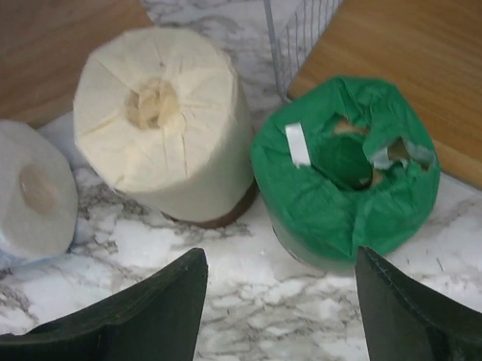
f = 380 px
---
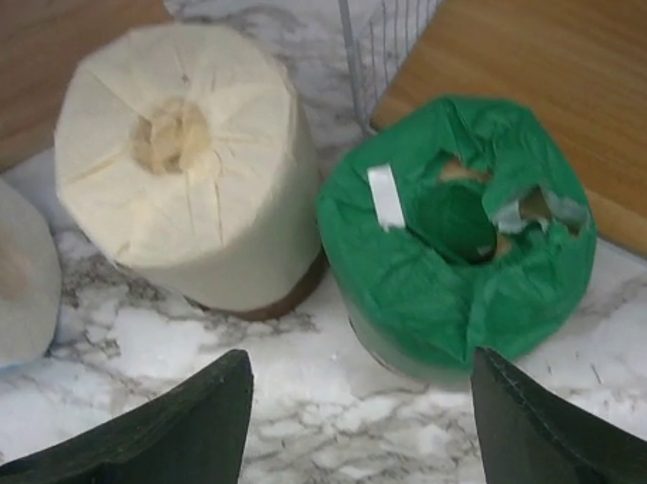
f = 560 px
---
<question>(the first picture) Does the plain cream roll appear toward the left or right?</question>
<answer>left</answer>
